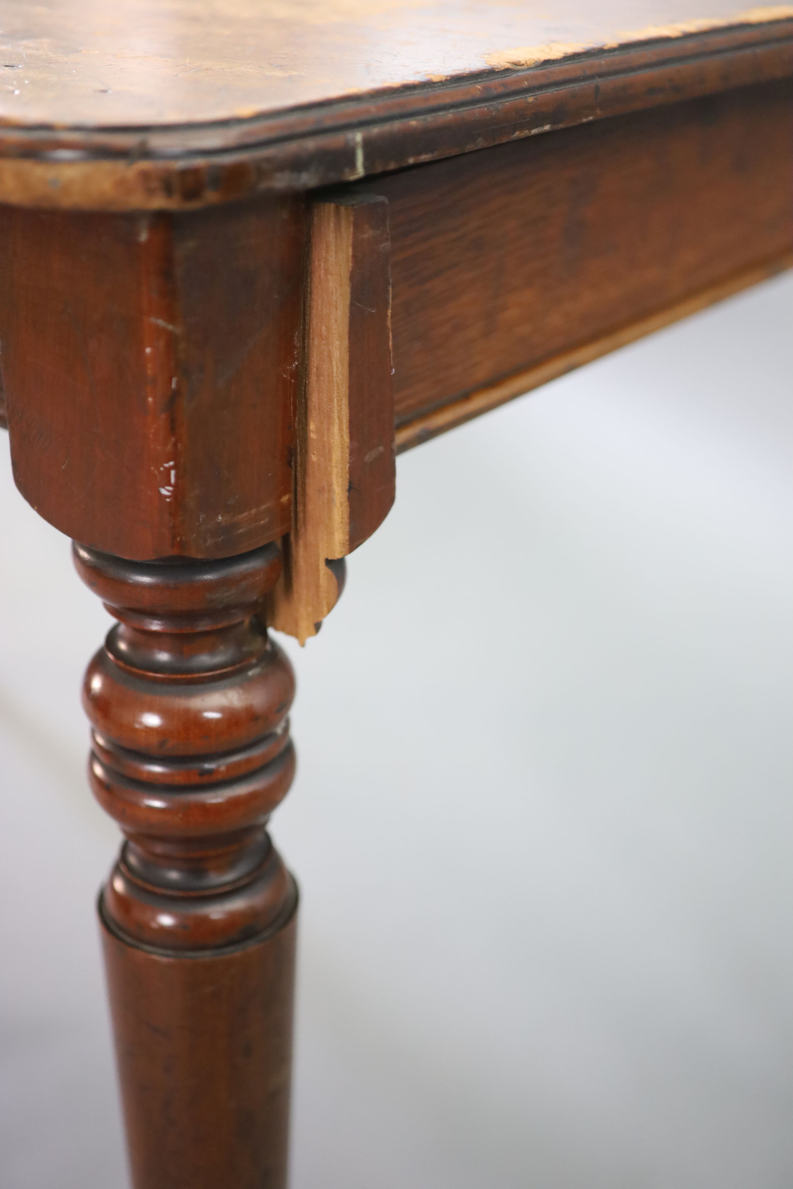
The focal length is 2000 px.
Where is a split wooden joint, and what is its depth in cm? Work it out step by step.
Location: (339, 409)
Edges: (314, 634), (364, 191)
Apparent span = sqrt((364 - 314)^2 + (634 - 191)^2) = 446 px
True span: about 16.5 cm
Depth = focal length * true span / apparent span = 2000 * 16.5 / 446 = 74.0 cm
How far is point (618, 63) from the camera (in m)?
0.81
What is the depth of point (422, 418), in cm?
86.3
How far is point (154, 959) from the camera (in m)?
0.85
